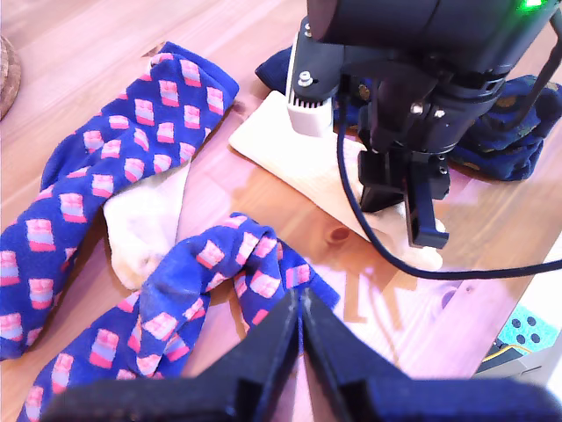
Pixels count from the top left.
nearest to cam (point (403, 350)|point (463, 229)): point (403, 350)
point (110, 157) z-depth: 30.5 cm
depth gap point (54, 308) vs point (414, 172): 5.5 cm
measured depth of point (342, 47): 20.6 cm
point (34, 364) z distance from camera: 28.0 cm
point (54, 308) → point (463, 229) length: 33.3 cm
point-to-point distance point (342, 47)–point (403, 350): 21.6 cm
